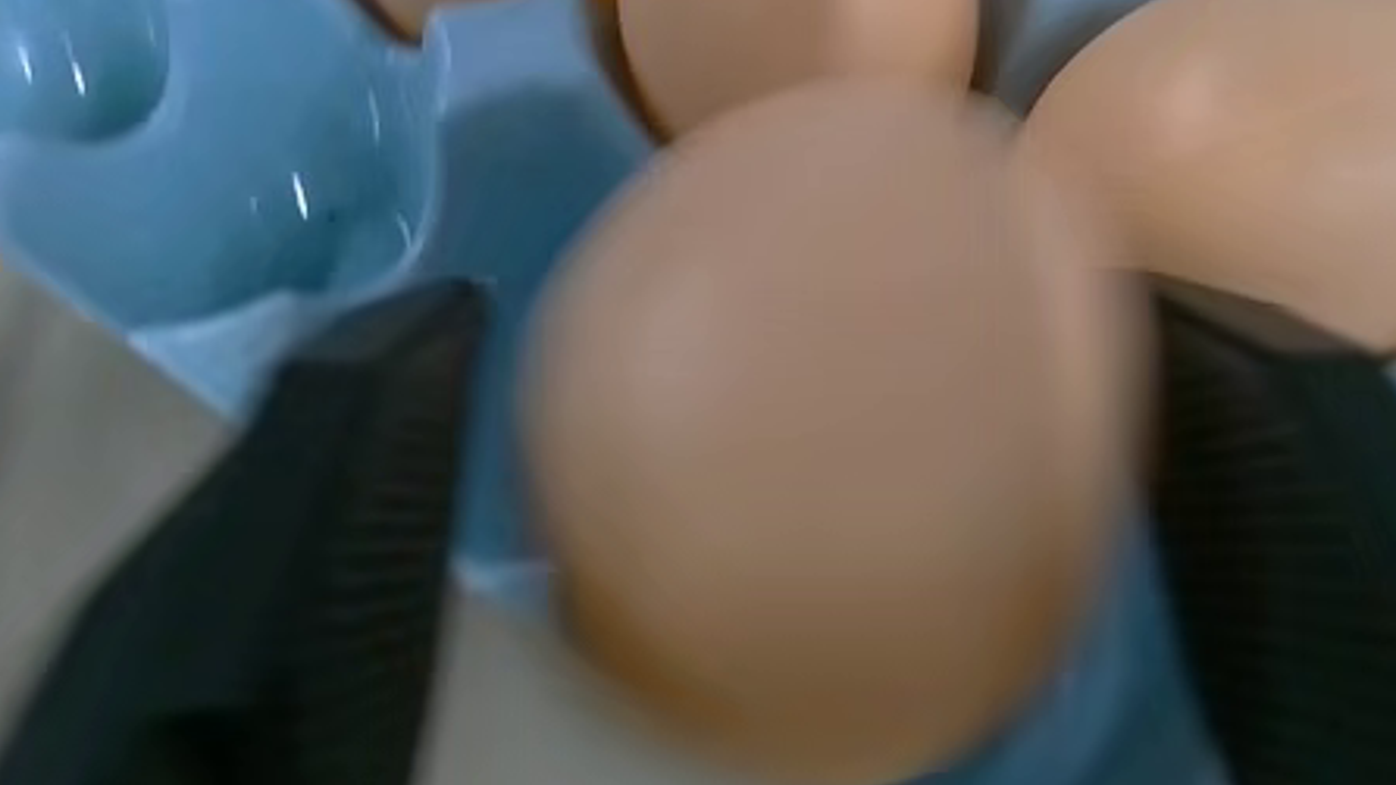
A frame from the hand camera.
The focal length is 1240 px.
> How wide is the smooth pale tan-orange egg @ (834,379), so I know how far to open the claw in inches? Round it. Number only.
2
> Given the smooth pale tan-orange egg @ (834,379) and the light blue moulded egg carton @ (179,129), return the one farther from the camera.
light blue moulded egg carton
> How far apart are the smooth pale tan-orange egg @ (834,379) and the light blue moulded egg carton @ (179,129) in real space, point to point in inches? Round it. Number only.
4
